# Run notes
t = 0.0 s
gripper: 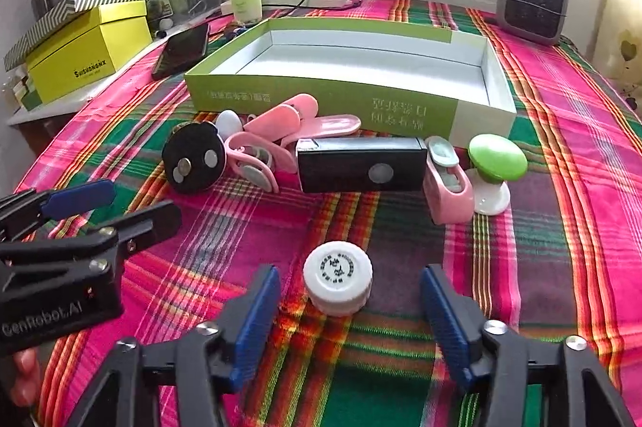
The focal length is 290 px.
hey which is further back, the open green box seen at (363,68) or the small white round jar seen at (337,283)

open green box

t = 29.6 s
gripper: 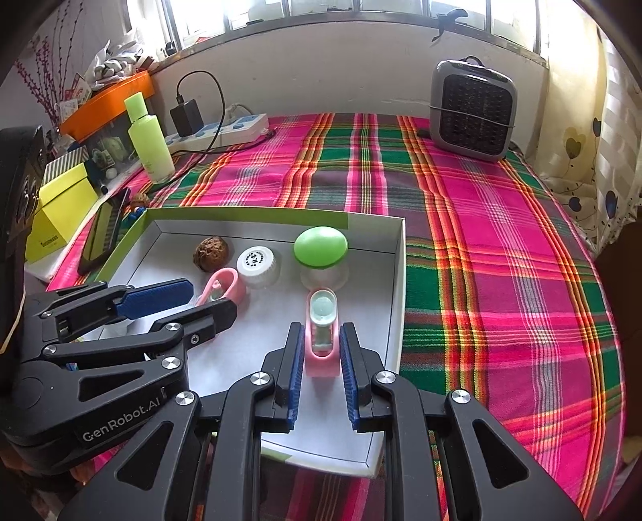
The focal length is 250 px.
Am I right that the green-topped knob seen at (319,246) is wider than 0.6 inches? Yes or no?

yes

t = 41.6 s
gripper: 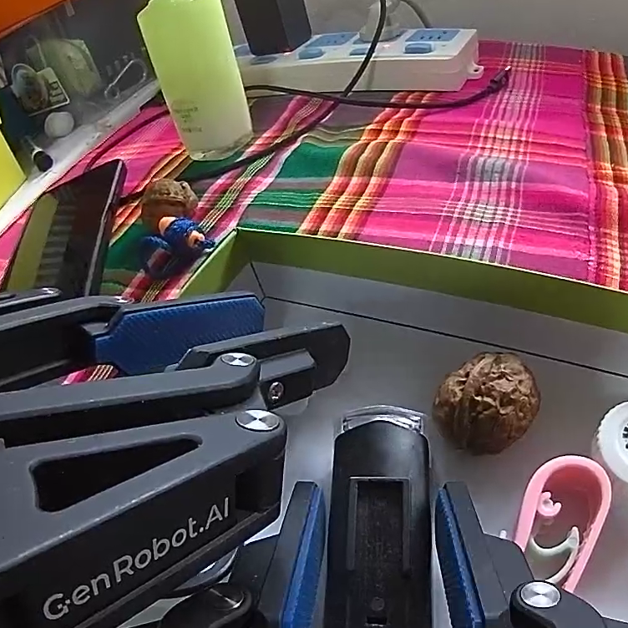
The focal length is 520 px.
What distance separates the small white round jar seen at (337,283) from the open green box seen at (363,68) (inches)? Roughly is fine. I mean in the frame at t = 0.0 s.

8

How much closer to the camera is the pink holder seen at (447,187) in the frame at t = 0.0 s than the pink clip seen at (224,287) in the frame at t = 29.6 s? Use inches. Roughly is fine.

1

